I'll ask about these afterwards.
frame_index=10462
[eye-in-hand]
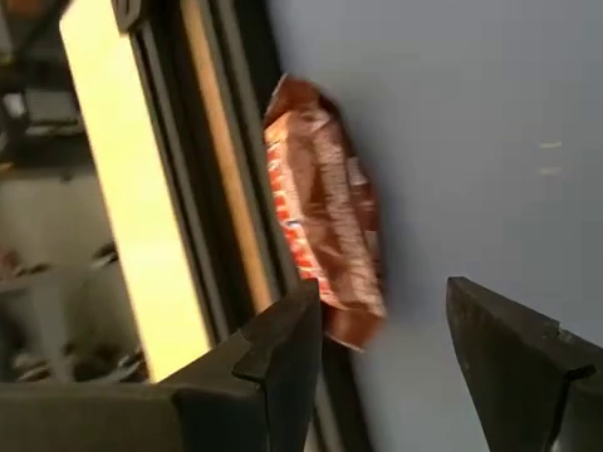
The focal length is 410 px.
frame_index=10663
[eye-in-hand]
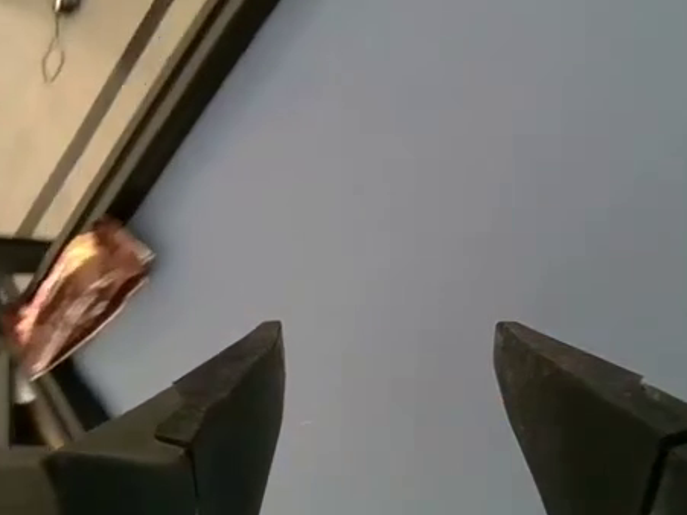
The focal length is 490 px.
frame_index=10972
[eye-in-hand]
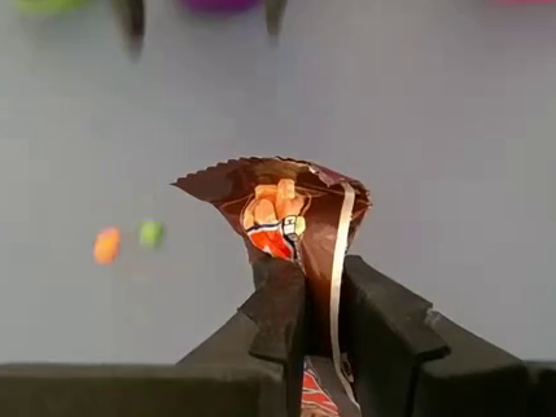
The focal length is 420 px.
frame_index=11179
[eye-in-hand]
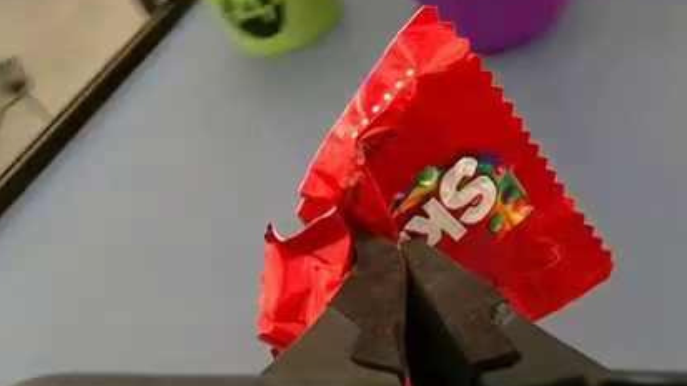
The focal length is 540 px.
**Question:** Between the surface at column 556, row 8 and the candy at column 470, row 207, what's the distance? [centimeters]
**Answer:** 30.5 cm.

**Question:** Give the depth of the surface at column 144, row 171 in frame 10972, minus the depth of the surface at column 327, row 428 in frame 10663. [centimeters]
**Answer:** 11.8 cm.

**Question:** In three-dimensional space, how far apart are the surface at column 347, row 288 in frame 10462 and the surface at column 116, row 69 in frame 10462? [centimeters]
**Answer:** 17.5 cm.

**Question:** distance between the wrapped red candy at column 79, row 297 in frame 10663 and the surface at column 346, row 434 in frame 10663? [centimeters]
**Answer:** 14.4 cm.

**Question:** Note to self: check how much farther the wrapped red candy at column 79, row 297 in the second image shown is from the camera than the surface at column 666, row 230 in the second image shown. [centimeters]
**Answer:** 8.1 cm.

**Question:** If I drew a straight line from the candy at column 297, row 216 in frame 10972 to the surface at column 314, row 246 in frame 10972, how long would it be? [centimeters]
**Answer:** 1.0 cm.

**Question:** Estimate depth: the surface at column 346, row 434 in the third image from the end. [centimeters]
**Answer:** 20.2 cm.

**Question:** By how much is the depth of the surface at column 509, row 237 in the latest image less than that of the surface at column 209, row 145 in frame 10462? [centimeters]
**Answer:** 4.9 cm.

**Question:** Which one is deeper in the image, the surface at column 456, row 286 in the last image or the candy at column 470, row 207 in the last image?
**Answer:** The candy at column 470, row 207 in the last image.

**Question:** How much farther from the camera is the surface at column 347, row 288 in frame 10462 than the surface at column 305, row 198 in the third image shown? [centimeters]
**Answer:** 2.7 cm.

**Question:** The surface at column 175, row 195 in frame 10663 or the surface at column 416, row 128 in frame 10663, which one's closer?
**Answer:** The surface at column 416, row 128 in frame 10663.

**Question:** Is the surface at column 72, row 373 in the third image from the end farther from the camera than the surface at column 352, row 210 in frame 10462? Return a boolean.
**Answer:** True

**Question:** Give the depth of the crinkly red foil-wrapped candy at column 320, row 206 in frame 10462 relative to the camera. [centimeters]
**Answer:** 13.5 cm.

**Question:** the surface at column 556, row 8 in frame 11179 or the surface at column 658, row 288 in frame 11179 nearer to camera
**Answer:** The surface at column 658, row 288 in frame 11179.

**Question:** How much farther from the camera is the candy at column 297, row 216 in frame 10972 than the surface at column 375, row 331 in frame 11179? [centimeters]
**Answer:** 3.7 cm.

